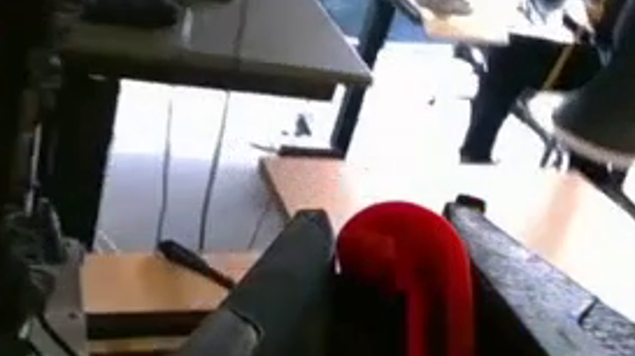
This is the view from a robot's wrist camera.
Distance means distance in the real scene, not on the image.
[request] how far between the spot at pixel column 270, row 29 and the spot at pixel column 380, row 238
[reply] Roughly 106.5 centimetres in a straight line.
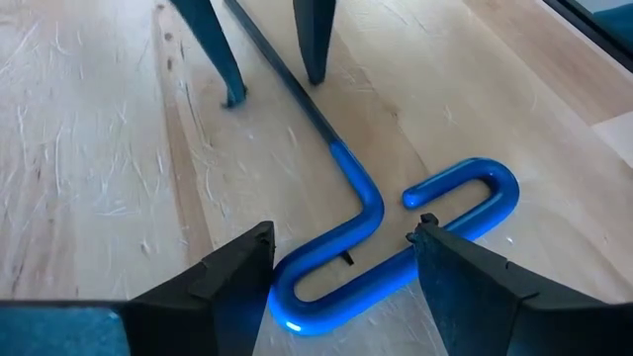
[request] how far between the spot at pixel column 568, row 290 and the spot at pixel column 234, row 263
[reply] Roughly 6.9 centimetres in a straight line.
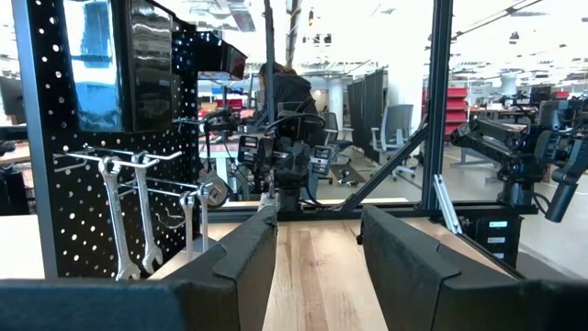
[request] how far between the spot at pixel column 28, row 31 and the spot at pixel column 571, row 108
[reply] Roughly 88.6 centimetres in a straight line.
